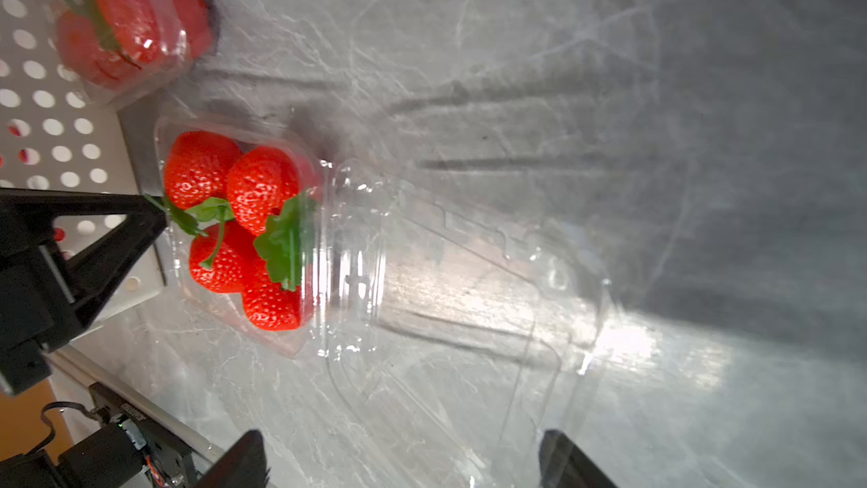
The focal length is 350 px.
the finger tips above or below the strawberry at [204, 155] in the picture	below
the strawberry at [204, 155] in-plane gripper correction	3.8 inches to the left / 2.0 inches up
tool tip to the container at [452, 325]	2.7 inches
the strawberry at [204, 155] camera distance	6.5 inches
